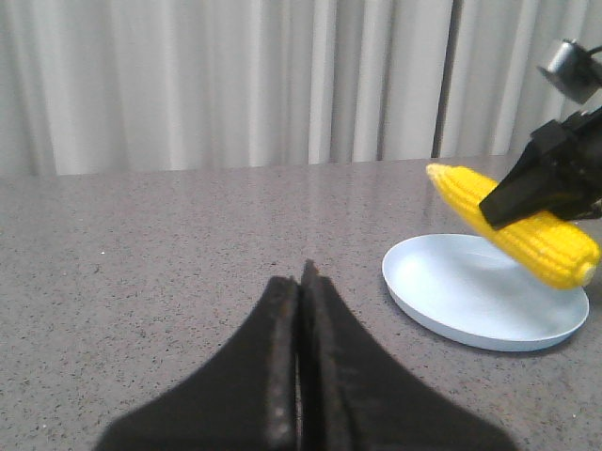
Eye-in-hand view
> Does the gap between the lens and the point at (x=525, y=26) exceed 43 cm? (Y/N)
Y
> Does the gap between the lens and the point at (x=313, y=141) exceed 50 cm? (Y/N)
Y
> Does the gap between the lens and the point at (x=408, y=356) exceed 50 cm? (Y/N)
N
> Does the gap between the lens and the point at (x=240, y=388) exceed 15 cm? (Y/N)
N
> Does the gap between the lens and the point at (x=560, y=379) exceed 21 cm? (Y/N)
Y
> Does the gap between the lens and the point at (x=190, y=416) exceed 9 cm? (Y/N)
N
